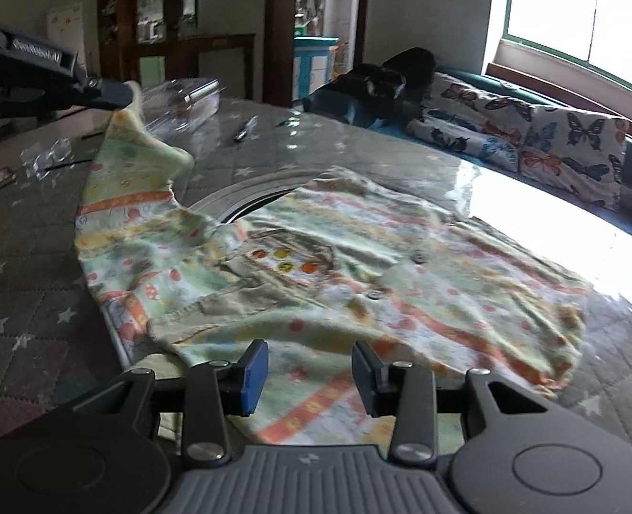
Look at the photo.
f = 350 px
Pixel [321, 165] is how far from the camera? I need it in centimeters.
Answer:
46.3 cm
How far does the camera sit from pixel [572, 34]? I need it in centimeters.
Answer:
166.4 cm
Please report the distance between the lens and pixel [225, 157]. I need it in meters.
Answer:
0.472 m
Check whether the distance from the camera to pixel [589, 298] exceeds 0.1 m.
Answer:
yep
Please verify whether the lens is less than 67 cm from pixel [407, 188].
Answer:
yep
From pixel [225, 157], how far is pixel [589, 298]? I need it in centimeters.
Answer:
48.3 cm
